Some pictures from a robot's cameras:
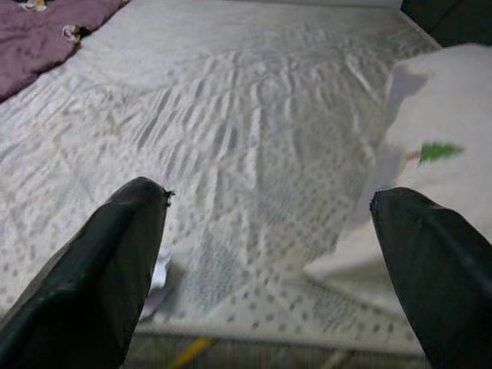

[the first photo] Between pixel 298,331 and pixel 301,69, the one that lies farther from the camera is pixel 301,69.
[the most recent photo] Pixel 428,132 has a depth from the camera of 40.2 cm.
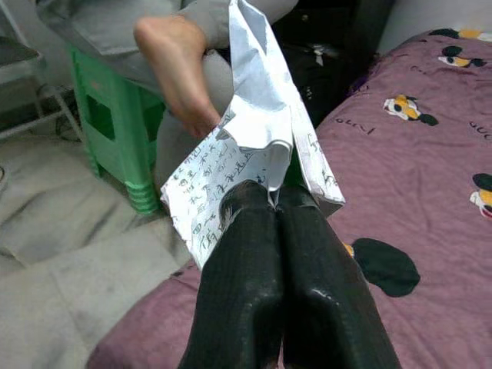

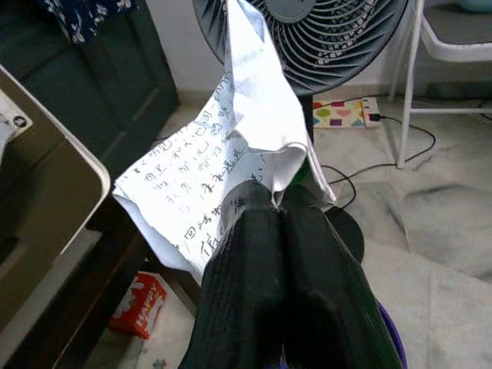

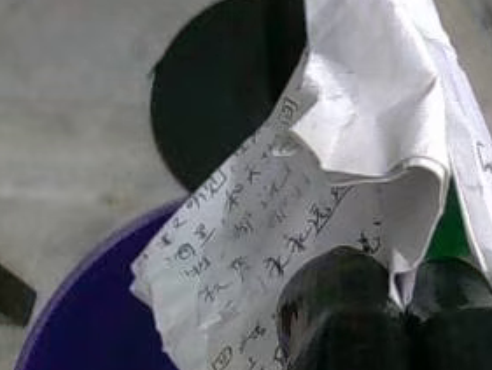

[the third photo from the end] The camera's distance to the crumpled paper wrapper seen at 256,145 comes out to 9.6 cm.
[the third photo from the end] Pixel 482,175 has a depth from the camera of 58.5 cm.
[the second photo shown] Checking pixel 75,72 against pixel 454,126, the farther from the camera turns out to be pixel 75,72.
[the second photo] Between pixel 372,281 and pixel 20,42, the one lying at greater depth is pixel 20,42.
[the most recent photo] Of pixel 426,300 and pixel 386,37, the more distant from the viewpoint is pixel 386,37.
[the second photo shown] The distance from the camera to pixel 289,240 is 6.6 cm.
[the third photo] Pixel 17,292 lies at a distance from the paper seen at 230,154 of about 29.7 cm.
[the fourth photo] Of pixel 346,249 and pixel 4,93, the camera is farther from pixel 4,93.
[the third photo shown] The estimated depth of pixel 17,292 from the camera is 30.2 cm.
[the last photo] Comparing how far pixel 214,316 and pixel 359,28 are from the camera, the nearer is pixel 359,28.
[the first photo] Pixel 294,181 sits 51.4 cm from the camera.
